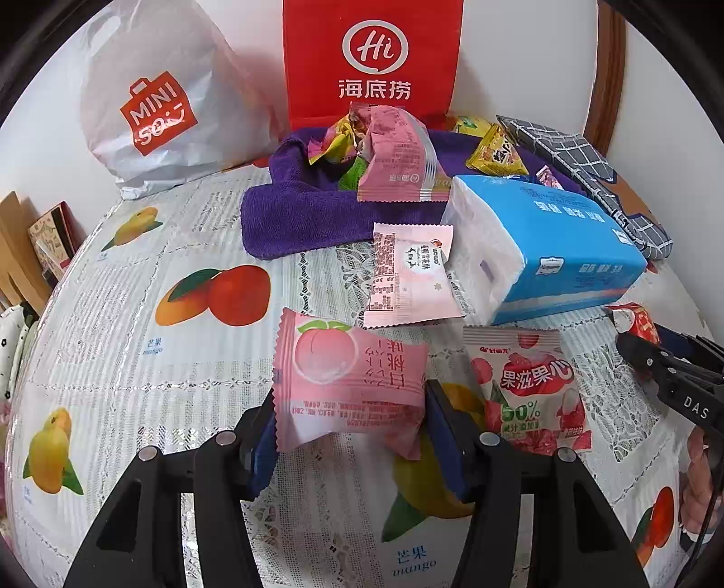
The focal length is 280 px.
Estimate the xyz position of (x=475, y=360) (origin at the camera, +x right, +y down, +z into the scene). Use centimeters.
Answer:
(5.6, 2.2, 12.2)

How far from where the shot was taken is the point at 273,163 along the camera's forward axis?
20.5 centimetres

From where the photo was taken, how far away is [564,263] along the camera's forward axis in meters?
0.111

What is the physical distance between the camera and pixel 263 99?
27.4 cm

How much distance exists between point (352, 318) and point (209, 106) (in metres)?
0.295

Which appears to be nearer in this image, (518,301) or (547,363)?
(547,363)

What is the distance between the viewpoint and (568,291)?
5.18 inches

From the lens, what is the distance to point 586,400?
0.383 ft

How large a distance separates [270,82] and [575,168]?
444 mm

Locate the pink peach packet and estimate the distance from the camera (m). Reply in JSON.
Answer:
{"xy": [351, 389], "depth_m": 0.094}

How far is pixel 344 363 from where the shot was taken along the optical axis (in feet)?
0.319

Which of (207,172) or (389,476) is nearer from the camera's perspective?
(389,476)

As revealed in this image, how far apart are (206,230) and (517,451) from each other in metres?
0.252

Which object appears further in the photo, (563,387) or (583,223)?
(583,223)

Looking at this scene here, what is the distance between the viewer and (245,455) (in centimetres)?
6.9

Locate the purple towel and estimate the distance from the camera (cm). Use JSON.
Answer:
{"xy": [293, 216], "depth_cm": 16.9}

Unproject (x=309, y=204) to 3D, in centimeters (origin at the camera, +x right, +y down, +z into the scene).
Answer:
(-3.0, -7.0, 16.6)

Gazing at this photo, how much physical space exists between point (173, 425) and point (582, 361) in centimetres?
23.7

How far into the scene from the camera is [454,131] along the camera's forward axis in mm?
337
